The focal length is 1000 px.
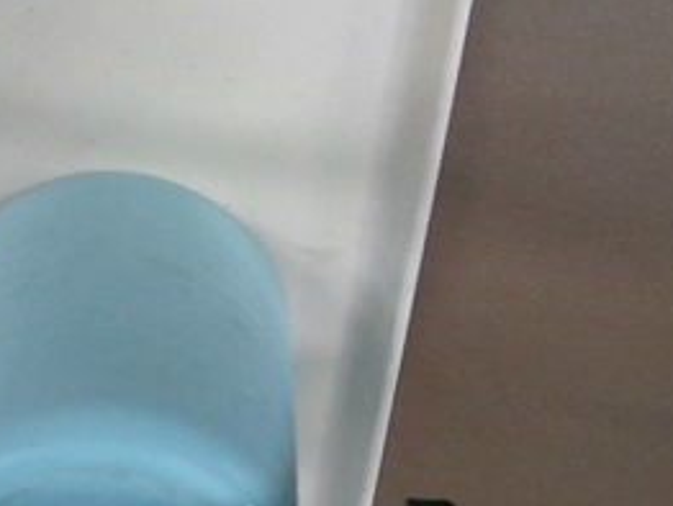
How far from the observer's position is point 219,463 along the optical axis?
0.425ft

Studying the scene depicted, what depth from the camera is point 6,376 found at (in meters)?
0.138

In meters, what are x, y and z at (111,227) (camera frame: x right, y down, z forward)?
(-0.041, -0.005, 0.180)

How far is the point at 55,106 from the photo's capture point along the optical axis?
0.617ft

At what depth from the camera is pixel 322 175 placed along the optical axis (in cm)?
20.4

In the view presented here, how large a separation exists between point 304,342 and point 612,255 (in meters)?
0.069

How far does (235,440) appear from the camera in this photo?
13.4 centimetres

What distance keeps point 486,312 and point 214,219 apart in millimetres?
65

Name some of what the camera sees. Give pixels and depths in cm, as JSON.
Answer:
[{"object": "cup", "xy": [101, 450], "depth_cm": 12.4}]

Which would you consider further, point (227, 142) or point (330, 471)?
point (330, 471)

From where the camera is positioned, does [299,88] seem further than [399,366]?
No

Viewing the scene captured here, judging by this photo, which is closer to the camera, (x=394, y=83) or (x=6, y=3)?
(x=6, y=3)

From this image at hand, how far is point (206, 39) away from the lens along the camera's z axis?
190 millimetres

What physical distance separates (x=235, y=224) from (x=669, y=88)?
0.309ft

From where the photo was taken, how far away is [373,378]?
22.3 centimetres

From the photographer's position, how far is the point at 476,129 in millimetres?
210

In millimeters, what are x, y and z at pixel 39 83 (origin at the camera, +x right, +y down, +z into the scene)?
(-58, -33, 186)

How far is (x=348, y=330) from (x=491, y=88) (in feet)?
0.193
